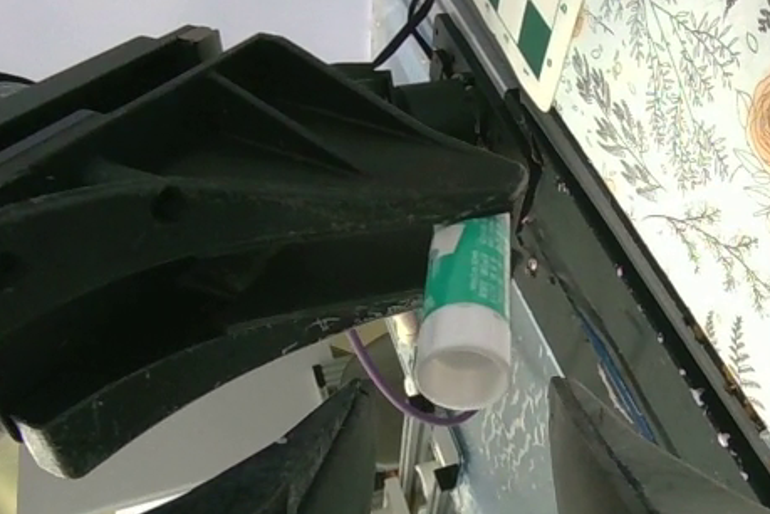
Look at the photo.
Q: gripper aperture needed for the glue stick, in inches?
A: 0.7 inches
